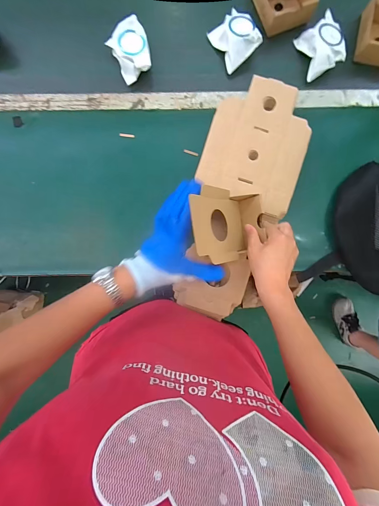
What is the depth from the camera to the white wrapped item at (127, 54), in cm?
54.1
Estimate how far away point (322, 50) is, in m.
0.53
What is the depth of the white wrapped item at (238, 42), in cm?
54.8
